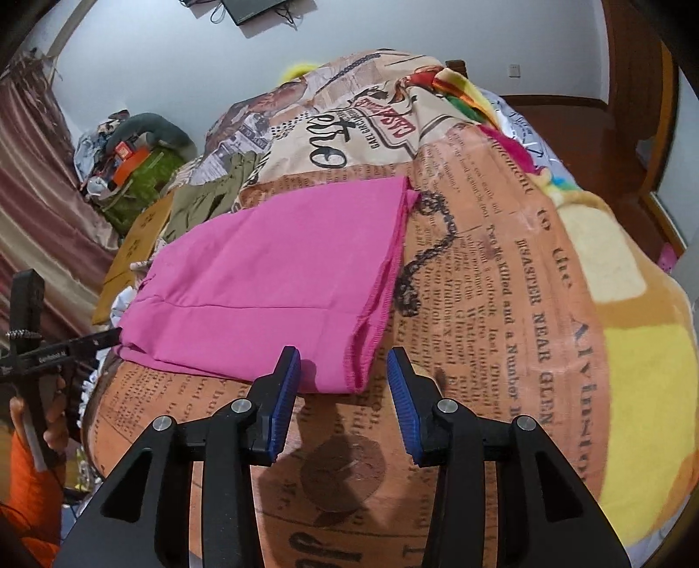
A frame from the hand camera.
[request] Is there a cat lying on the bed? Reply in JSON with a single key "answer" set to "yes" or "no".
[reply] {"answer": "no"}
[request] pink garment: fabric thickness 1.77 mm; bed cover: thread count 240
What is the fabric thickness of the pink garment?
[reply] The pink garment's fabric thickness is 1.77 mm.
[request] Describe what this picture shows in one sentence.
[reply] A black gripper with blue-tipped fingers reaches toward a pink piece of clothing lying on a bed with a brown, text-printed cover, while a hand holds another black device at the left.
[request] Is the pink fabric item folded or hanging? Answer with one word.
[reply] Folded
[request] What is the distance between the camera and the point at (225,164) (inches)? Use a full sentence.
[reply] Seen from the camera, the point at (225,164) lies at a depth of 24.9 inches.
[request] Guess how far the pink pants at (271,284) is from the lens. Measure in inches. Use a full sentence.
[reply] The pink pants at (271,284) sit 7.3 inches from the camera.
